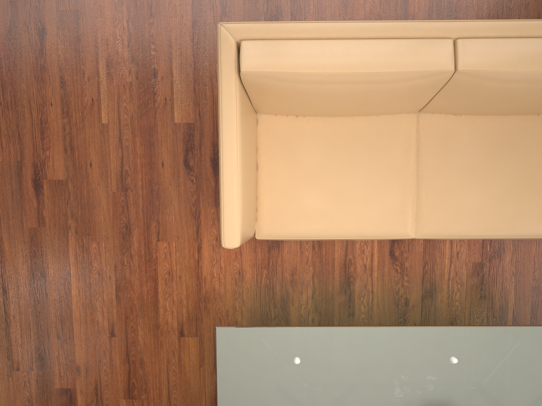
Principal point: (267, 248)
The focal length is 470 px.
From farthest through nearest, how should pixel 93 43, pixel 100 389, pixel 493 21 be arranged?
pixel 100 389
pixel 93 43
pixel 493 21

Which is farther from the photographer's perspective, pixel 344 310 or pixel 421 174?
pixel 344 310

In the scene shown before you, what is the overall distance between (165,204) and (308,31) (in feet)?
4.16

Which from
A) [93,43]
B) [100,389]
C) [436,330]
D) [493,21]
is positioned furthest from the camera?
[100,389]

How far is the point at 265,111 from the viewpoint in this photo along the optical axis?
2.11 metres

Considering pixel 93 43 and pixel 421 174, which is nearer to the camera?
pixel 421 174

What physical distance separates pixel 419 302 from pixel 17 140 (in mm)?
2426

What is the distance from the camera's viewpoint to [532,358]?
213 cm

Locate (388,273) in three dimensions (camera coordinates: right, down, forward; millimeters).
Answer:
(688, 144, 2653)

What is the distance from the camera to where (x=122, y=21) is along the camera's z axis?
2.51 meters

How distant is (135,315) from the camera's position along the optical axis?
2689mm

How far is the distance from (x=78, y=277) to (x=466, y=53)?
223 cm

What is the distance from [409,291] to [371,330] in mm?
658

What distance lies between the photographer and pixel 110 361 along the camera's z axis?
272cm

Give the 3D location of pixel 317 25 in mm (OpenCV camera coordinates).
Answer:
(188, -832, 1743)

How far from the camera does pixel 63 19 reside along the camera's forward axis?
2.51m

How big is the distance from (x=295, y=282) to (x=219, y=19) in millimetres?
1491

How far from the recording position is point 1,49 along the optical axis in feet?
8.29

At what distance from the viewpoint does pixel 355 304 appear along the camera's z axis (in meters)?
2.67

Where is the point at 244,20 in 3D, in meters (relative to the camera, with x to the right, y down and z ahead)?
(-0.12, -1.22, 2.50)

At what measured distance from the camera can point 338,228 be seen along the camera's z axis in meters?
2.20

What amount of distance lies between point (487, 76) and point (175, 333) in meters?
2.01
